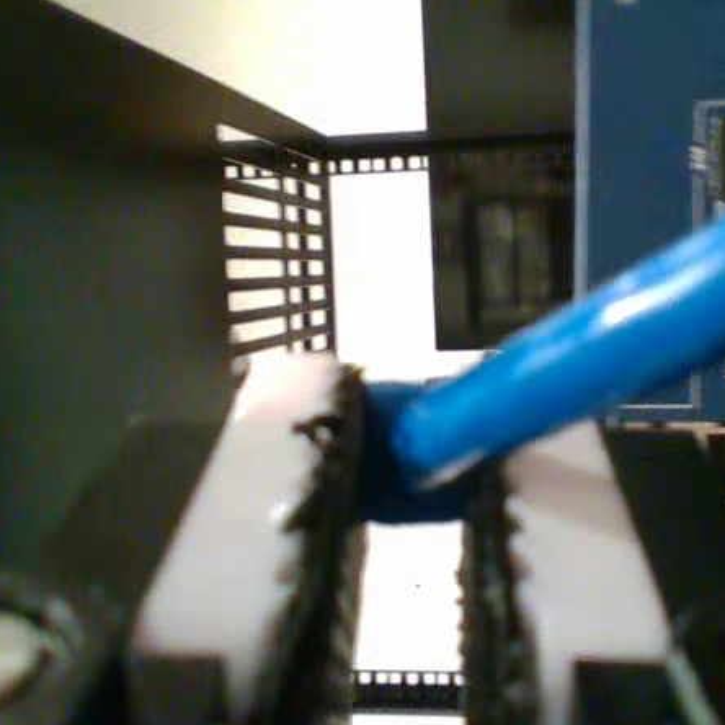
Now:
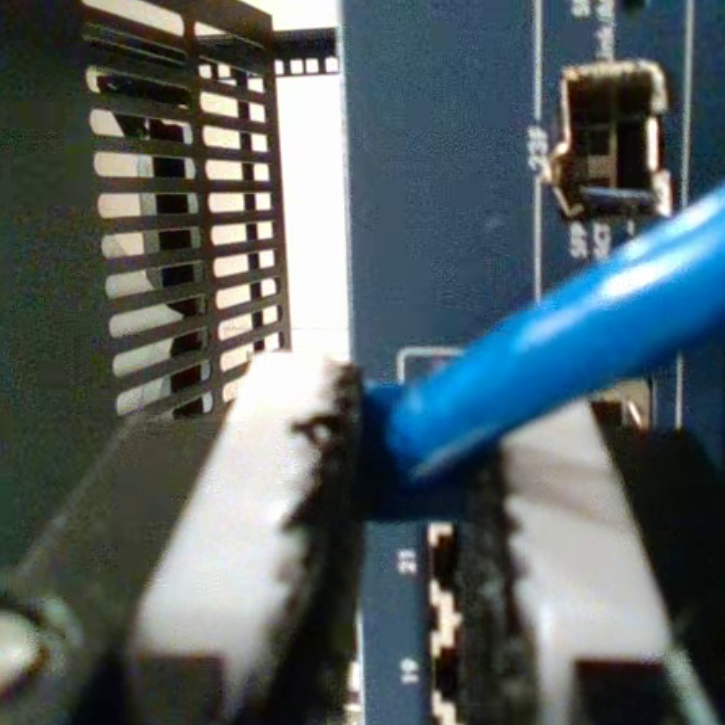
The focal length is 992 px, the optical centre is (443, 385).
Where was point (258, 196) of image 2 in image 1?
[315, 288]
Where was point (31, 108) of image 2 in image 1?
[191, 230]
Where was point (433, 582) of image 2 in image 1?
hidden
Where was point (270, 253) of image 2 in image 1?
[324, 337]
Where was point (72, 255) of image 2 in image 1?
[213, 344]
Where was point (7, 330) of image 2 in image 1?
[176, 404]
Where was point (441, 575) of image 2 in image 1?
hidden
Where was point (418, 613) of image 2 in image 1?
hidden
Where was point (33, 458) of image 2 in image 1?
hidden
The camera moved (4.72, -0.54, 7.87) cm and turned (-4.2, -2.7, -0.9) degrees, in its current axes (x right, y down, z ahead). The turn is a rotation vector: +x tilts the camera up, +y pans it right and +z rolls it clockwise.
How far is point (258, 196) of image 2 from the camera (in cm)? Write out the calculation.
Match in image 1: (315, 288)
Lens distortion: small
Without the rotation = (315, 288) rotated by (4.2, 2.7, 0.9) degrees = (363, 213)
Disparity in x = 363 − 258 = 105 px
Pixels from centre = 363 − 443 = -80 px
Depth = (focal length × move right − pixels from centre × move ahead) / disparity = (992 × 4.72 − (-80) × 7.87) / 105 = (4682.24 − (-629.6)) / 105 = 5311.84 / 105 = 50.6 cm
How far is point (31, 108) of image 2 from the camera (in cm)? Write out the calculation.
Match in image 1: (191, 230)
Lens distortion: small
Without the rotation = (191, 230) rotated by (4.2, 2.7, 0.9) degrees = (240, 153)
Disparity in x = 240 − 31 = 209 px
Pixels from centre = 240 − 443 = -203 px
Depth = (focal length × move right − pixels from centre × move ahead) / disparity = (992 × 4.72 − (-203) × 7.87) / 209 = (4682.24 − (-1597.61)) / 209 = 6279.85 / 209 = 30.0 cm
